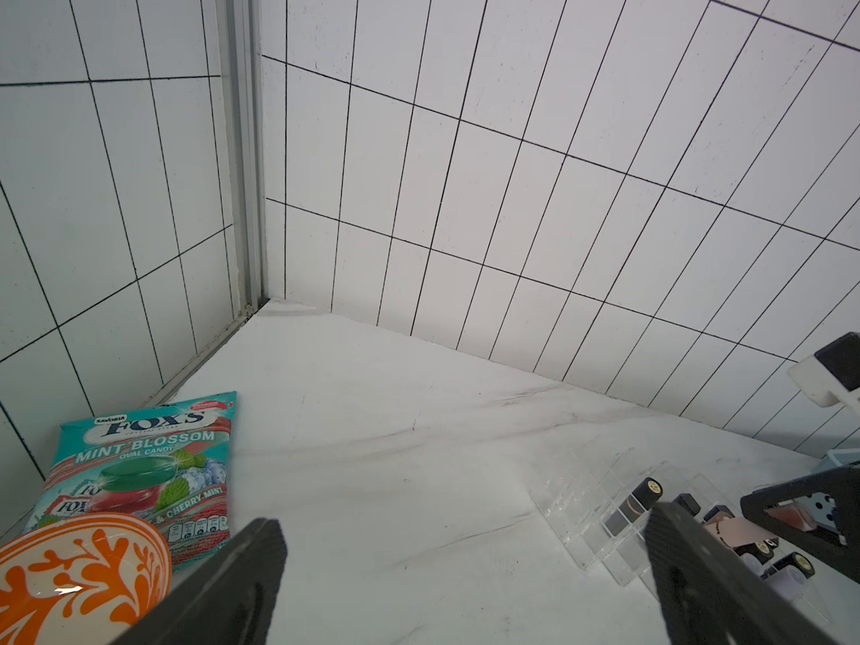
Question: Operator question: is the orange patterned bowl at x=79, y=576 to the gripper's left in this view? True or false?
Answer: true

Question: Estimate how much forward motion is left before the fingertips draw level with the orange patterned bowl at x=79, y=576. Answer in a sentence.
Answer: The approach depth from the fingertips to the orange patterned bowl at x=79, y=576 is about 84 millimeters.

